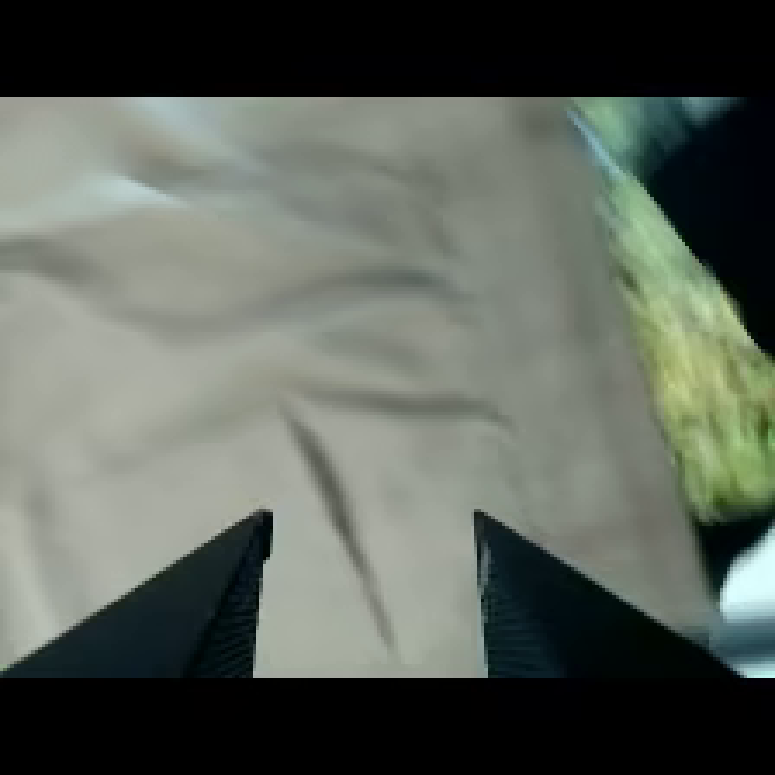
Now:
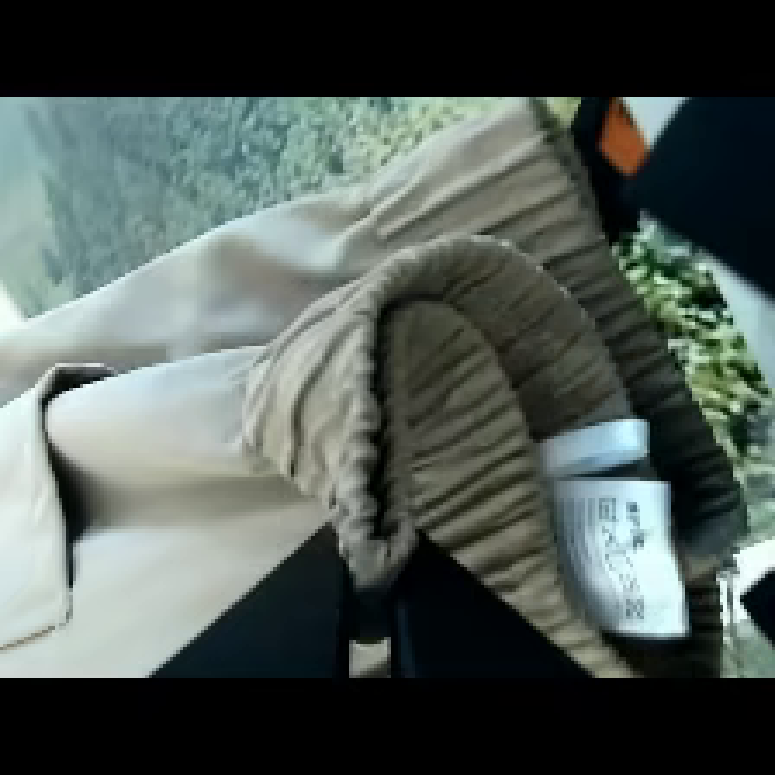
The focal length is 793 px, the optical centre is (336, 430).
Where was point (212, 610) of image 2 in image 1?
[197, 174]
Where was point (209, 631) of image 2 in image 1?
on the gripper
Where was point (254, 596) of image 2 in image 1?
on the gripper
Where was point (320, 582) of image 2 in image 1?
on the gripper
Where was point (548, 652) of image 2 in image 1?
on the gripper
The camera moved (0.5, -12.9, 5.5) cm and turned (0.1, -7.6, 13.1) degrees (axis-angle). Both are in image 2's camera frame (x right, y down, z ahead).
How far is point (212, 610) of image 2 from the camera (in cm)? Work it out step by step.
Same point in image 1: (197, 174)
Lens distortion: small
Corrected for the turn = (197, 174) rotated by (-0.1, 7.6, -13.1) degrees = (250, 206)
Disparity in y = 206 − 610 = -404 px
Pixels from centre = 206 − 430 = -224 px
Depth = (focal length × move down − pixels from centre × move ahead) ÷ disparity = (793 × (-12.9) − (-224) × 5.5) ÷ (-404) = (-10229.7 − (-1232)) ÷ (-404) = -8997.7 ÷ (-404) = 22.3 cm
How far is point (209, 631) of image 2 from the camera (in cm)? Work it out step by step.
Same point in image 1: it moves with the camera, so can't triangulate
Estimated depth ≈ 11.3 cm
